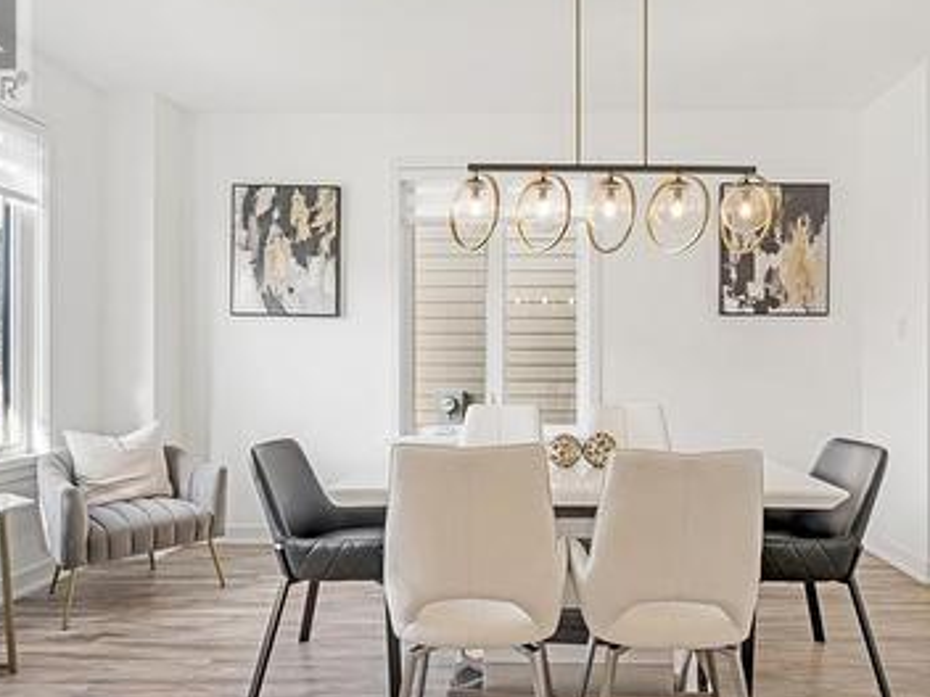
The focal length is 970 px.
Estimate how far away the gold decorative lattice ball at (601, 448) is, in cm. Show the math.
Opposite edges: (598, 431), (598, 469)
Actual span ~ 13.8 cm
Span in pixels = 469 - 431 = 38 px
Distance = focal length * actual span / span in pixels = 970 * 13.8 / 38 = 352.3 cm
